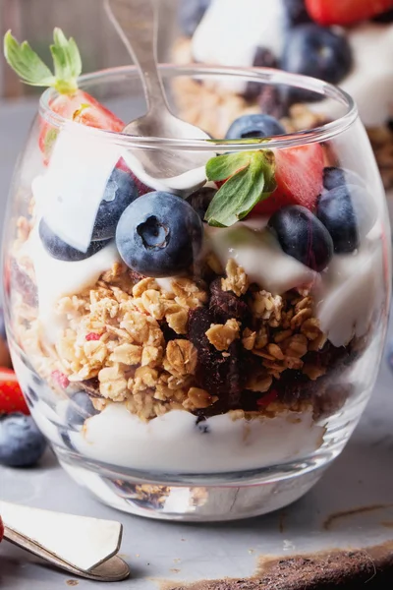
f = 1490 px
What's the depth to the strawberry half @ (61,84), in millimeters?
318 millimeters

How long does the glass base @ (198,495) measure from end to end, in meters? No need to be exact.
0.05 meters

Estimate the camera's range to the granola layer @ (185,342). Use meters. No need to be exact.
0.28 meters

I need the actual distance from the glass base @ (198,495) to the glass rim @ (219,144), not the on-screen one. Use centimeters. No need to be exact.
7 centimeters

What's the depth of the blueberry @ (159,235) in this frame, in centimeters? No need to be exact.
28 centimeters

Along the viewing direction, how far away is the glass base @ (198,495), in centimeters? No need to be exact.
31 centimeters

